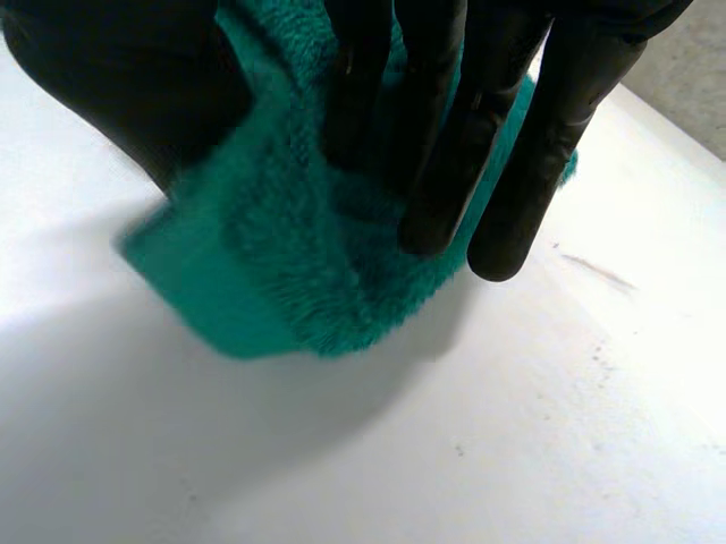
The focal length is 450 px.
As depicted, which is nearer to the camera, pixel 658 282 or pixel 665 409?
pixel 665 409

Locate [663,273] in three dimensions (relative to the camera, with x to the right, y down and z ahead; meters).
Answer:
(0.163, 0.003, 0.237)

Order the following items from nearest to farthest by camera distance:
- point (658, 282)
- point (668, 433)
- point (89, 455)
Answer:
1. point (89, 455)
2. point (668, 433)
3. point (658, 282)

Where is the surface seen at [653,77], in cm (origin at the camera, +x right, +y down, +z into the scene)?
(38.5, -25.0, 57.8)

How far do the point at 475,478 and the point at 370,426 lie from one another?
3.0cm

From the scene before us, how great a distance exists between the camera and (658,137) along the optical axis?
18.16 inches

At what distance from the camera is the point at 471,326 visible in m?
0.15

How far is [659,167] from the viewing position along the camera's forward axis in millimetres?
379

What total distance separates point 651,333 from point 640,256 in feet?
0.20

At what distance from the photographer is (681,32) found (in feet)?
1.80

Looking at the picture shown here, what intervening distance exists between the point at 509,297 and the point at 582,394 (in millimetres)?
41

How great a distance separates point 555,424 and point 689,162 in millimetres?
447

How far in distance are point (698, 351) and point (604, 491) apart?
115 millimetres

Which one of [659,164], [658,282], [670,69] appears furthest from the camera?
[670,69]

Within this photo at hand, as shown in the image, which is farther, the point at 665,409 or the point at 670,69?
the point at 670,69

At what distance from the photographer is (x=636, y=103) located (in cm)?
55.0

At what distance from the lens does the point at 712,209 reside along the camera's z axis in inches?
14.44

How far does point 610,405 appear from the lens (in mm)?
151

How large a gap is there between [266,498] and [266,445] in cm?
1.2

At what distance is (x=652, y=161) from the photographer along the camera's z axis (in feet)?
1.25

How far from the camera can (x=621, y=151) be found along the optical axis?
35.5 centimetres

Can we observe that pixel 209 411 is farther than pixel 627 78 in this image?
No

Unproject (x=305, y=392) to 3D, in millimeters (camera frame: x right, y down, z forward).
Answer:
(-14, 34, 121)
